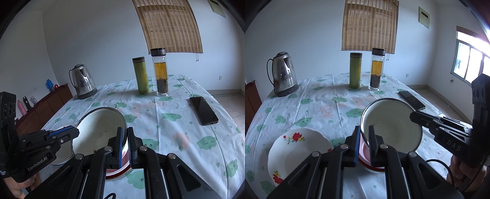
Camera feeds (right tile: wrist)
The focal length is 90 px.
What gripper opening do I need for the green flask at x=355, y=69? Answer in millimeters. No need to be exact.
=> 57
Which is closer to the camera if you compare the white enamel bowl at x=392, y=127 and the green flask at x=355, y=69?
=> white enamel bowl
